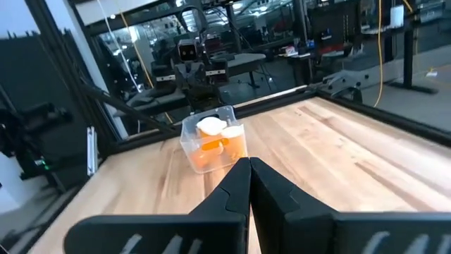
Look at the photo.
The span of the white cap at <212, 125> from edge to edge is 5.0 centimetres.
